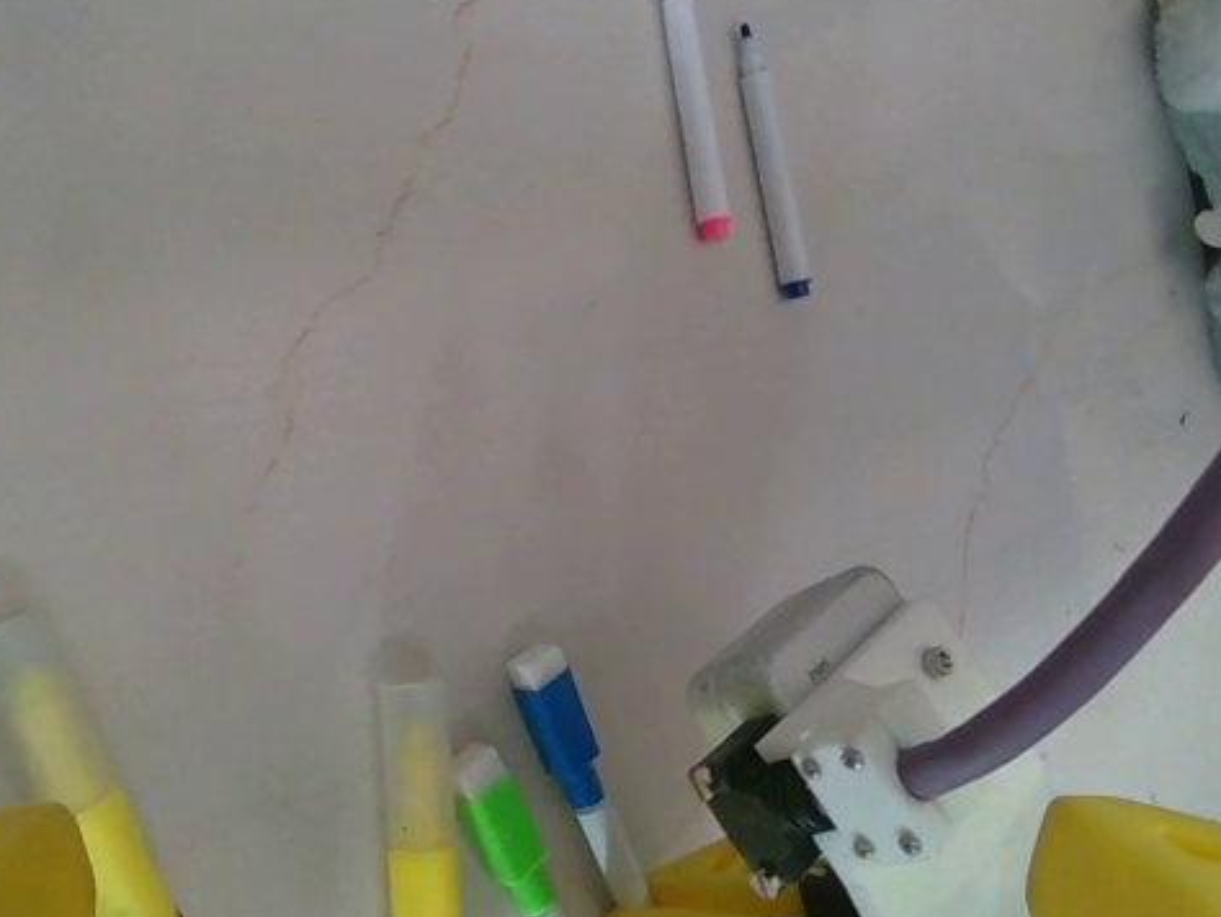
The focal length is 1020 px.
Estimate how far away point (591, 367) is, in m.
0.27
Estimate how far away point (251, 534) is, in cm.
21.0
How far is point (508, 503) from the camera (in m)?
0.25
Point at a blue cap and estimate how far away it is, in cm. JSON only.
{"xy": [544, 683], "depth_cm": 24.1}
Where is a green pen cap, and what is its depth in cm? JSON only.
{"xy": [493, 810], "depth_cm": 22.8}
